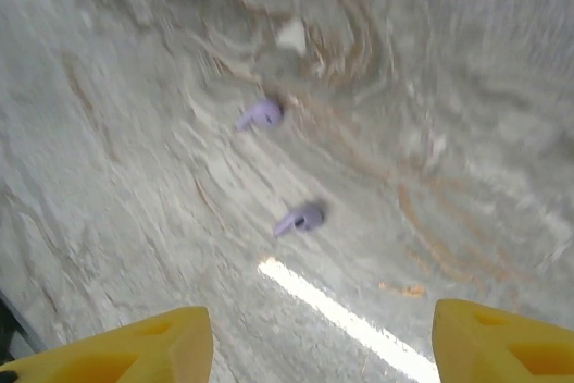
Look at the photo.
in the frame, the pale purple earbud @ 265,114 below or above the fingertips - above
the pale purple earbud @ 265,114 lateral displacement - 29 mm left
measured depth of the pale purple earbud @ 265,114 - 237 mm
